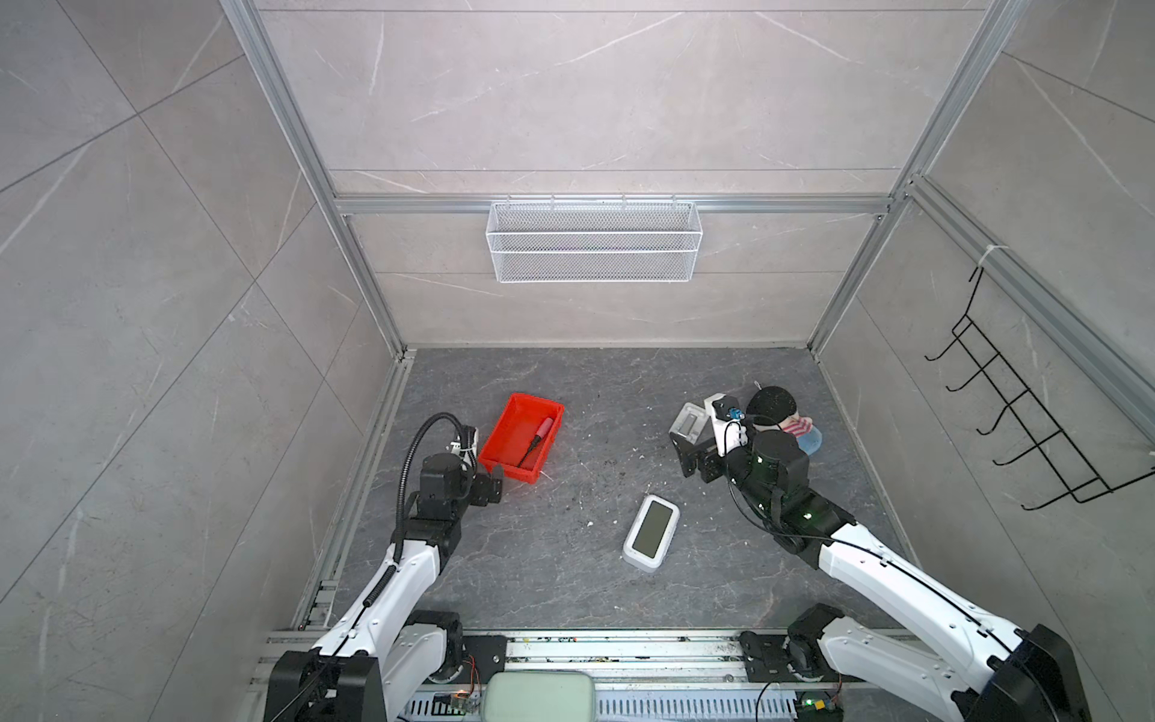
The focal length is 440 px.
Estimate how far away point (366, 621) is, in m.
0.464
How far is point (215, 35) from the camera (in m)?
0.659
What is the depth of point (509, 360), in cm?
120.8
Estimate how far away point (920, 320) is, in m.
0.917
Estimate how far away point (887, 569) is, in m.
0.499
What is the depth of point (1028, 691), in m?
0.386
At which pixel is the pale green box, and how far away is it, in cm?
(509, 695), 69.6 cm
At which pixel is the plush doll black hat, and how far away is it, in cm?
(770, 404), 100.0 cm
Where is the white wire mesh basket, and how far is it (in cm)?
(523, 249), 95.9 cm
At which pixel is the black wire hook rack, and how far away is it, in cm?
(1081, 482), 59.3 cm
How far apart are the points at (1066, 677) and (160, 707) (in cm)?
103.1
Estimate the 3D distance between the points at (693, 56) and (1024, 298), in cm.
64.7
